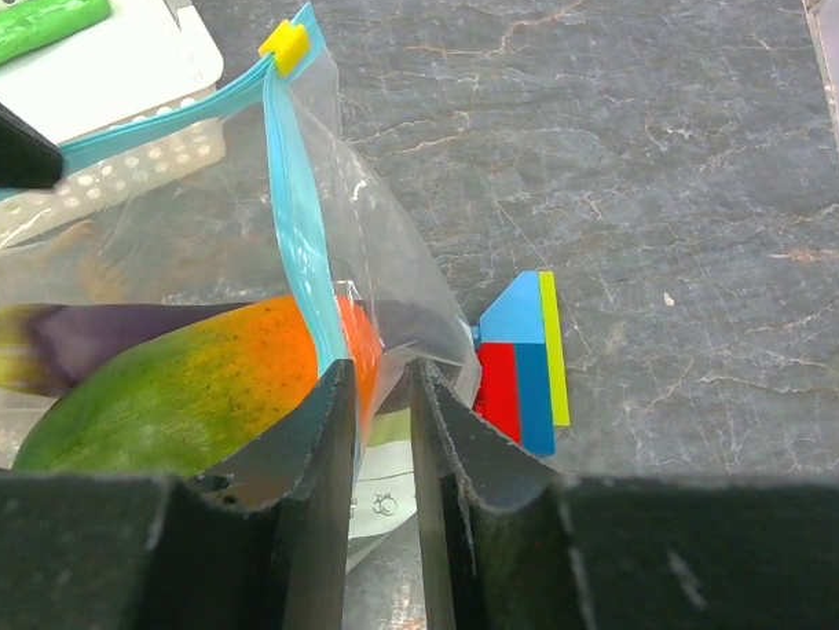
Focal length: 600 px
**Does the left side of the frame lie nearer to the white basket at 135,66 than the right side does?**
yes

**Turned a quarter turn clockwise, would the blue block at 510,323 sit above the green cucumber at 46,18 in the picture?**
no

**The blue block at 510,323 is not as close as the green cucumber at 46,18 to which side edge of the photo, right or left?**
left

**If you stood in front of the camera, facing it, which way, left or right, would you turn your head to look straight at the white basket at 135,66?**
right

